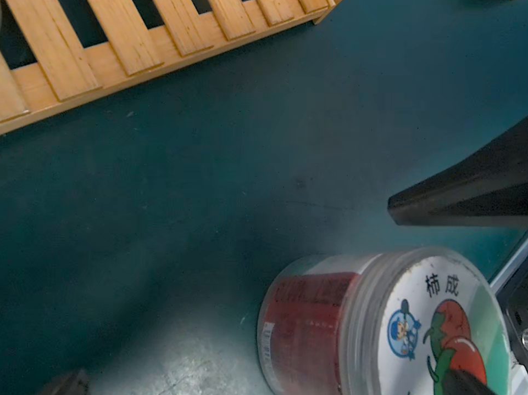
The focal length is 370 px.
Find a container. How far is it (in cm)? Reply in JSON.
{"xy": [368, 325], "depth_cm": 13.6}
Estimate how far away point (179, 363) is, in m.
0.176
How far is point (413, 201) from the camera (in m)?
0.149
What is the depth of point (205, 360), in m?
0.182
